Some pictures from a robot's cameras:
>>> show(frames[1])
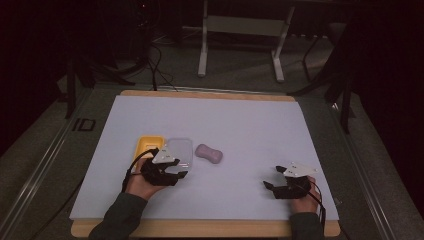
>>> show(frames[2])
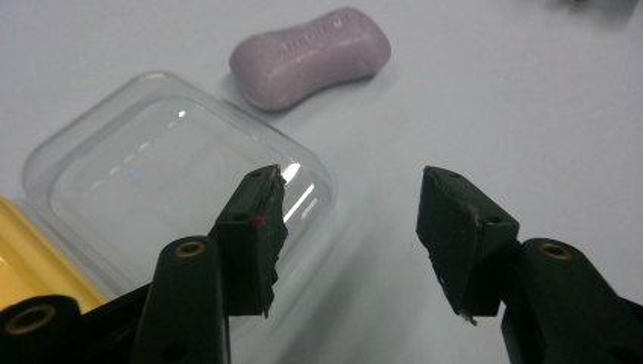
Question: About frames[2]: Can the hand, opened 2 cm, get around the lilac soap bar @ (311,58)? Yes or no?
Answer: No

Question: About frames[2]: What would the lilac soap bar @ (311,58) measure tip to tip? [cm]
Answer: 9.1 cm

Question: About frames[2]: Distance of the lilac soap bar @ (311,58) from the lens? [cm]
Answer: 18.0 cm

